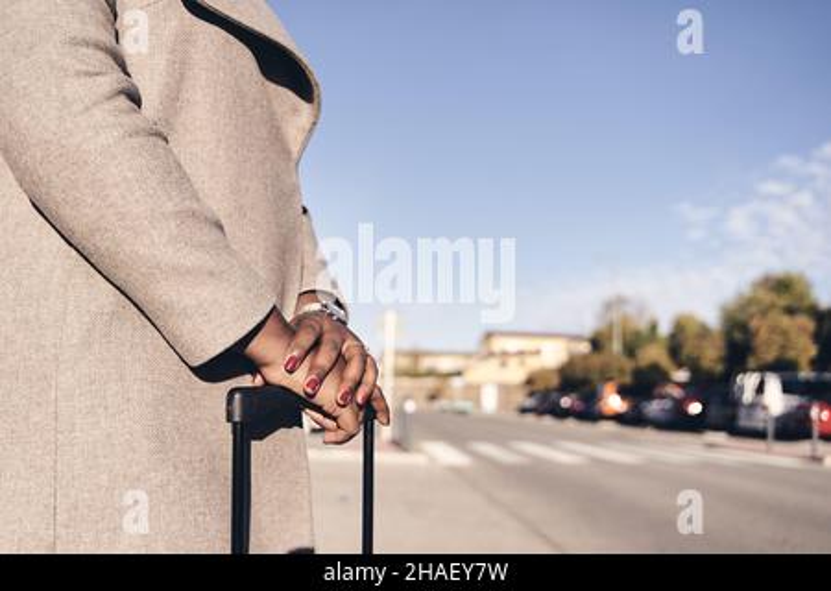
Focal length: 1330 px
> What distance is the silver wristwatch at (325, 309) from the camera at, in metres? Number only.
1.49
